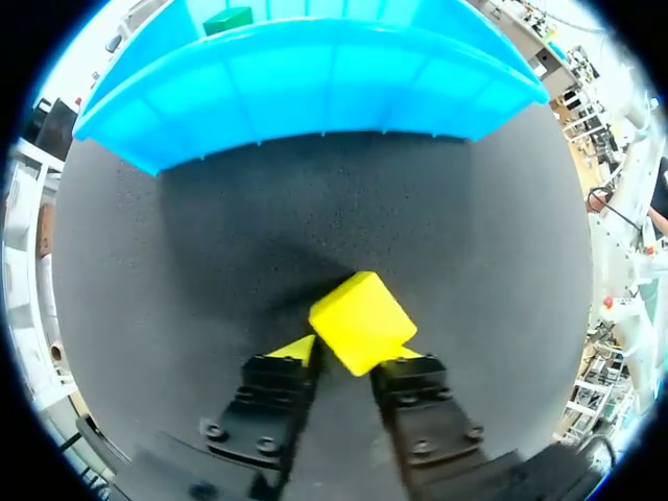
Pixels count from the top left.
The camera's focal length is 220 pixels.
- farther of the point at (358, 280) and the point at (359, 402): The point at (359, 402)
- farther of the point at (519, 354) and the point at (289, 94): The point at (519, 354)
- farther of the point at (324, 192) and the point at (405, 371): The point at (324, 192)
- the point at (331, 309) distance from the point at (289, 94): 84 mm
- spatial distance the point at (519, 354) to the point at (359, 402): 136 mm
